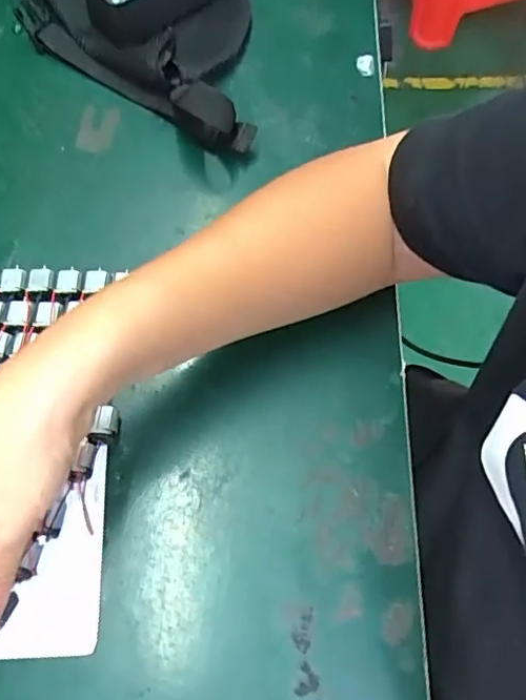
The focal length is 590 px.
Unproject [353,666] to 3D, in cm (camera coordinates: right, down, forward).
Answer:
(4.9, 17.3, 33.1)

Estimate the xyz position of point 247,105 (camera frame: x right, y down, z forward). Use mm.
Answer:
(-13, -210, 505)

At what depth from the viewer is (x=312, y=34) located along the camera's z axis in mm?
543

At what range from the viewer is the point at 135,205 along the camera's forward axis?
0.46m

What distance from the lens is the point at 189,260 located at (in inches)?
11.99

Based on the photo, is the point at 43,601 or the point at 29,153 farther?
the point at 29,153

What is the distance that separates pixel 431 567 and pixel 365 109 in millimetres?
364

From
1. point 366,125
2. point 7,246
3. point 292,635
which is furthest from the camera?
point 366,125

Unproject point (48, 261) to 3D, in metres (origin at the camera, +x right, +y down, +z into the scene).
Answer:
(-0.161, -0.067, 0.440)

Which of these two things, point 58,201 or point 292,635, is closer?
point 292,635

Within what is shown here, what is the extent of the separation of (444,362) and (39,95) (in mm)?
430

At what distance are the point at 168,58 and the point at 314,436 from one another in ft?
1.07

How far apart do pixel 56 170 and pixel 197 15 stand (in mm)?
199

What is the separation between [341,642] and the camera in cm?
33.5

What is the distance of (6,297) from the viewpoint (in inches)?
15.85

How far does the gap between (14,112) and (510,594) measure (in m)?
0.49

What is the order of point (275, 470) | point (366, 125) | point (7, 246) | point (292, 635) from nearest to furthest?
1. point (292, 635)
2. point (275, 470)
3. point (7, 246)
4. point (366, 125)

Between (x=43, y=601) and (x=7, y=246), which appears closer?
(x=43, y=601)

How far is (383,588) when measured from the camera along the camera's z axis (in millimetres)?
349

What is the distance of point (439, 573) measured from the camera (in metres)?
0.40

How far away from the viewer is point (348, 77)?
0.53 metres

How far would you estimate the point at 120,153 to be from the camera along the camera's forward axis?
47.0cm

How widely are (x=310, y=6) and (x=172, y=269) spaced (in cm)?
39.8
